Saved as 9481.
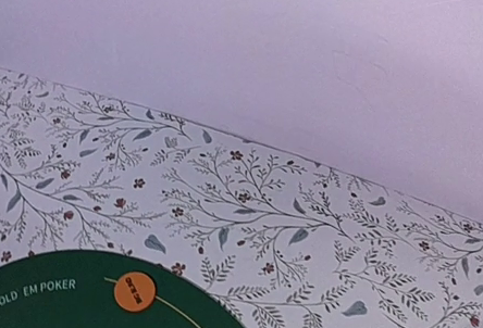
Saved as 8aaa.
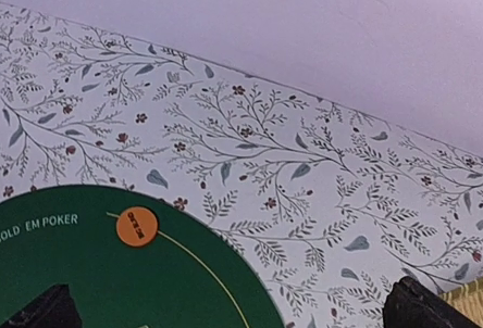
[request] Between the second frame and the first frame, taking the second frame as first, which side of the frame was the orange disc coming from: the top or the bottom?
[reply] The top
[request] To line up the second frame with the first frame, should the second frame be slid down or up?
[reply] Down
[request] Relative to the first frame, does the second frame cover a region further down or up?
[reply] Down
